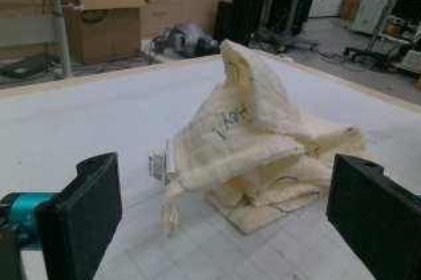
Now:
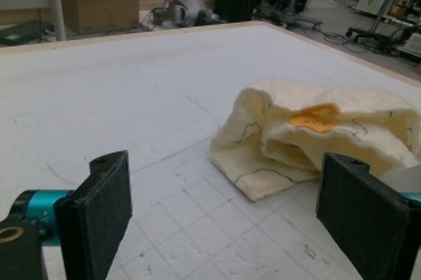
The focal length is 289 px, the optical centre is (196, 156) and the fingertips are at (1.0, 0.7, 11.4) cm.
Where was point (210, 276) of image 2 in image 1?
out of view
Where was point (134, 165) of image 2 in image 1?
[130, 200]
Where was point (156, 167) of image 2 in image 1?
[151, 202]
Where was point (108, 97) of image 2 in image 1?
[106, 134]
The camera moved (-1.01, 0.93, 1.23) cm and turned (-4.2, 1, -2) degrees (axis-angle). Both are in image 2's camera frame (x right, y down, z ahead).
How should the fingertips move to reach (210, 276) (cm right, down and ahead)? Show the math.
Same point in image 1: out of view, so can't triangulate
Depth by eye ~ 14.8 cm
Right of the camera = (x - centre x) * depth / focal length = (210 - 196) * 14.8 / 289 = 0.7 cm
Down from the camera = (y - centre y) * depth / focal length = (276 - 156) * 14.8 / 289 = 6.1 cm
Offset = (right, down, depth) - fingertips = (0.7, 6.1, 14.8) - (1.0, 0.7, 11.4) = (-0.3, 5.4, 3.4) cm
Would the fingertips close on that exact spot? no
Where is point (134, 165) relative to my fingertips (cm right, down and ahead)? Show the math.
Same point in image 1: (130, 200)
Lens distortion: small, but the shift is too small to rely on once the turn is undone
Depth by eye ~ 20.4 cm
Right of the camera = (x - centre x) * depth / focal length = (134 - 196) * 20.4 / 289 = -4.4 cm
Down from the camera = (y - centre y) * depth / focal length = (165 - 156) * 20.4 / 289 = 0.6 cm
Offset = (right, down, depth) - fingertips = (-4.4, 0.6, 20.4) - (1.0, 0.7, 11.4) = (-5.4, -0.1, 9.0) cm
Would the fingertips close on that exact spot? no
